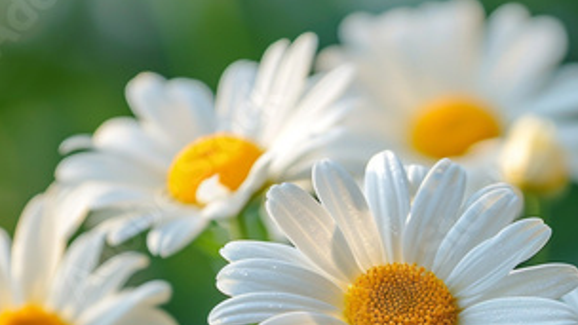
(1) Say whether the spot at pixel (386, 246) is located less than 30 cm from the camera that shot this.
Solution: Yes
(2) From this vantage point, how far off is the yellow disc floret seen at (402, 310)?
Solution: 21.0 cm
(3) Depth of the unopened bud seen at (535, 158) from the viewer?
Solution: 28.0 cm
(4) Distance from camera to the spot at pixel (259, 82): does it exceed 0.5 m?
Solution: No
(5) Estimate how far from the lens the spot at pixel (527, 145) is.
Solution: 28.0 cm
